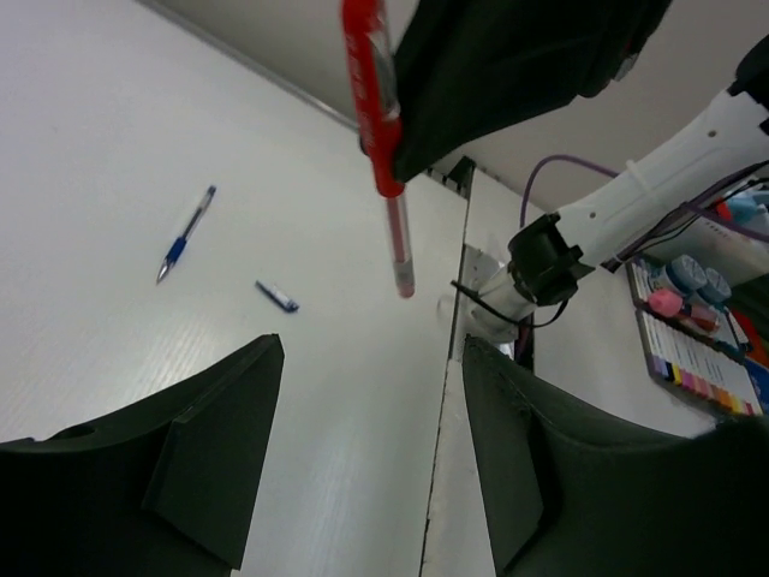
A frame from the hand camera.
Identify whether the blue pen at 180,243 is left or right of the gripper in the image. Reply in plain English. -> With the gripper as reference, the blue pen at 180,243 sits to the left.
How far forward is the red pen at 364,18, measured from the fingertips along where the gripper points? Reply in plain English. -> The gripper's remaining advance to be level with the red pen at 364,18 is 2.8cm.
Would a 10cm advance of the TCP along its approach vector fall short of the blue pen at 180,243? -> yes
